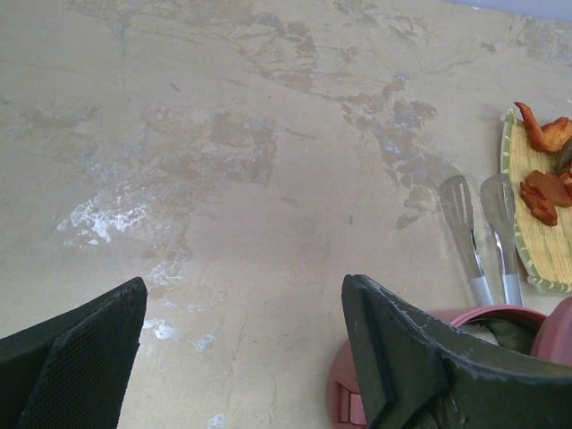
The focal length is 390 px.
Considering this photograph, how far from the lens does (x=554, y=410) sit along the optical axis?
0.160 ft

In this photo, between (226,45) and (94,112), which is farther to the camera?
(226,45)

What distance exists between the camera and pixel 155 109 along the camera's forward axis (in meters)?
0.40

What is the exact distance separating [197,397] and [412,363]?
0.29 metres

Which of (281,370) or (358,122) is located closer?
(281,370)

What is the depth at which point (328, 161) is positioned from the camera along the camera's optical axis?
42.9 centimetres

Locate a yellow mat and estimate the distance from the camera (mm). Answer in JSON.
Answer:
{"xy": [557, 264], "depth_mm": 448}

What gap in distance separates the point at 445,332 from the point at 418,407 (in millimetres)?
18

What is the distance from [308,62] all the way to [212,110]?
137 mm

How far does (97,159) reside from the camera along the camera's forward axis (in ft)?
1.21

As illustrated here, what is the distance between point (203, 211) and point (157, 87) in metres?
0.15

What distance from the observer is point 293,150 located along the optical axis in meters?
0.42

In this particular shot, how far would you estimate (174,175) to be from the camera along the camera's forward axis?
38.3 centimetres

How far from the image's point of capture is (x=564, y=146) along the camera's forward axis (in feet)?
1.54

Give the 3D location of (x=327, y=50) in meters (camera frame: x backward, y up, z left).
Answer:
(-0.477, 0.202, -0.051)

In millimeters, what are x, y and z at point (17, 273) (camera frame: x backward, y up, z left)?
(-324, -51, 235)

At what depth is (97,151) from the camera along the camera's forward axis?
37.2 cm

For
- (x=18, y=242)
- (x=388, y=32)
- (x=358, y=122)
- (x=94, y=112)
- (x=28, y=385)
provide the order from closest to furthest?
(x=28, y=385) → (x=18, y=242) → (x=94, y=112) → (x=358, y=122) → (x=388, y=32)
